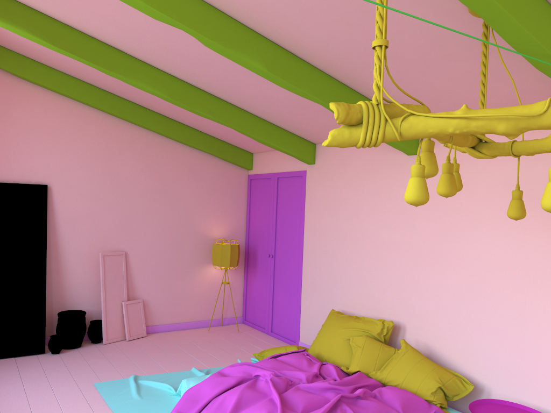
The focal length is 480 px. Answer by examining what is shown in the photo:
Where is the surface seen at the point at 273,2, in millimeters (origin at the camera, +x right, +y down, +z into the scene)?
(-18, -1552, 3531)

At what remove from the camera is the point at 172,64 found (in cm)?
520

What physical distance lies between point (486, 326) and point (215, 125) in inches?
179

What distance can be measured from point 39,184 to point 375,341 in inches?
188

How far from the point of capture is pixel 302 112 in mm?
5593

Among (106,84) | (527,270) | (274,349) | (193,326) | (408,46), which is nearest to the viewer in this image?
(408,46)

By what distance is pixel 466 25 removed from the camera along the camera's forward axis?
3.20 metres

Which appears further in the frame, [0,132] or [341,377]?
[0,132]

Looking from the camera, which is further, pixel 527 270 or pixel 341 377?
pixel 341 377

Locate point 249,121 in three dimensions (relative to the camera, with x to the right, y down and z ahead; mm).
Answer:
(-327, -1162, 6105)

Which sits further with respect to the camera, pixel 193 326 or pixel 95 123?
pixel 193 326

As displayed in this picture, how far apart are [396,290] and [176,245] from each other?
369 cm

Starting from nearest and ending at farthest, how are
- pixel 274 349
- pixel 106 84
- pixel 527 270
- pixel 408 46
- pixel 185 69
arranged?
1. pixel 408 46
2. pixel 527 270
3. pixel 185 69
4. pixel 274 349
5. pixel 106 84

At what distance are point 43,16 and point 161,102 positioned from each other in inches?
81.1

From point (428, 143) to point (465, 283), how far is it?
2.89 metres

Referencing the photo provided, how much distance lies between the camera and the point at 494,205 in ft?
14.5

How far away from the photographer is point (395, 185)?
544cm

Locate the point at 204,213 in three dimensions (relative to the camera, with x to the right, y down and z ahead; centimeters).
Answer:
(-117, 2, 783)

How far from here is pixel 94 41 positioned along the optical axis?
5047mm

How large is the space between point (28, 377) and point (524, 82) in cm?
574

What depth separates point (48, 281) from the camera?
658 cm

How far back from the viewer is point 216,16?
3816 mm

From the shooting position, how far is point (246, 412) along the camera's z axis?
386 centimetres
